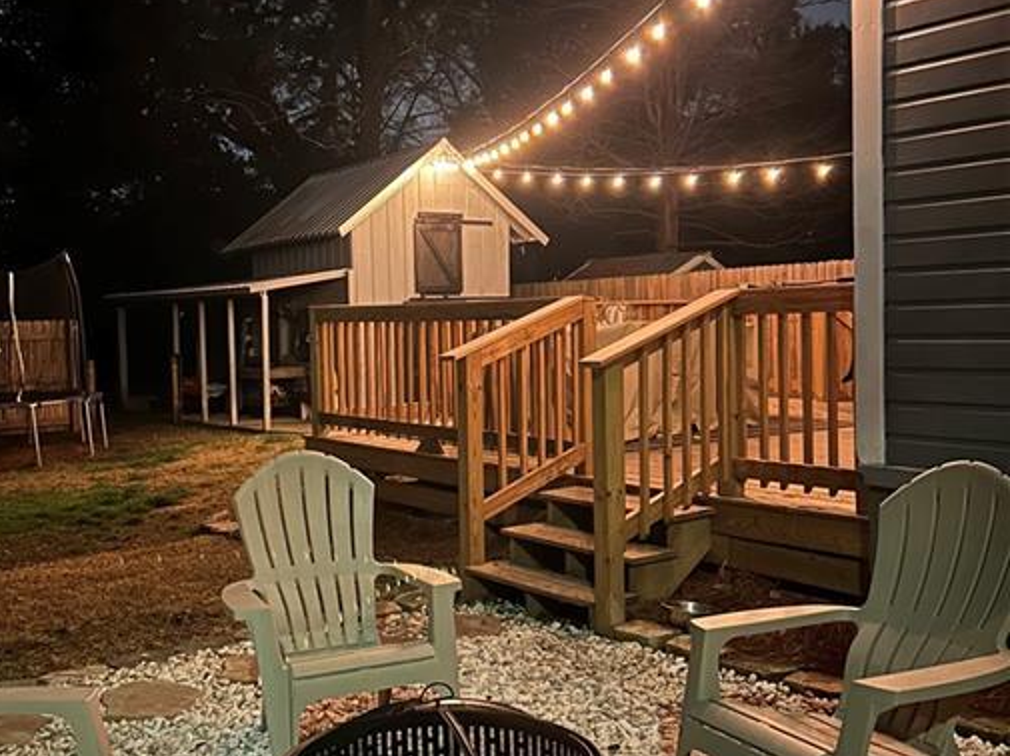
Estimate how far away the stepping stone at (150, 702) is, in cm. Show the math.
Edge pixels: (101, 701), (201, 694)
True size ≈ 39.7 cm
Size in pixels = √((201 - 101)² + (701 - 694)²) = 100 px
Focal length ≈ 1160 px
Distance from the camera = focal length × true size / size in pixels = 1160 × 39.7 / 100 = 460.5 cm
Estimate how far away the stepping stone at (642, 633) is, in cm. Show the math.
Edge pixels: (618, 626), (674, 638)
True size ≈ 26.0 cm
Size in pixels = √((674 - 618)² + (638 - 626)²) = 57 px
Distance from the camera = focal length × true size / size in pixels = 1160 × 26.0 / 57 = 529.1 cm
